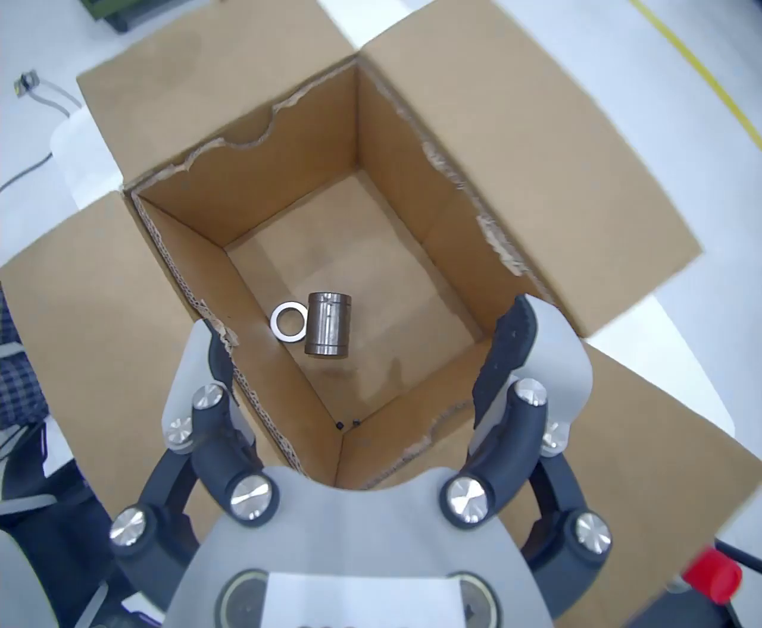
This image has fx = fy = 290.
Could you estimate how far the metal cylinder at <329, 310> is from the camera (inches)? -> The depth is 12.1 in.
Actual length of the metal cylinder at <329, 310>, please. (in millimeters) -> 68 mm, roughly.
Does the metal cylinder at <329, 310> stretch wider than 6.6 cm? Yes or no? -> No
